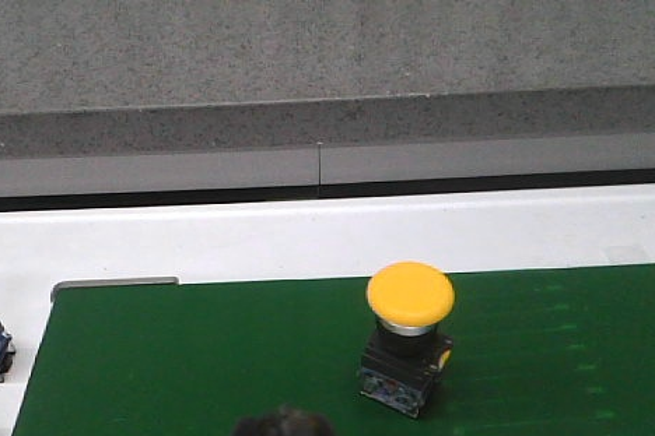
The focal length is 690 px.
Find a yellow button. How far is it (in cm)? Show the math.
Pixel: (409, 294)
Edges: (367, 294), (454, 294)
Span in the image = 454 - 367 = 87 px
Physical span ≈ 4.0 cm
Distance from the camera = focal length * physical span / span in the image = 690 * 4.0 / 87 = 31.7 cm
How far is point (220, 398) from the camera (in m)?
0.367
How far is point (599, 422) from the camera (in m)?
0.343
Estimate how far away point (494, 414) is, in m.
0.350
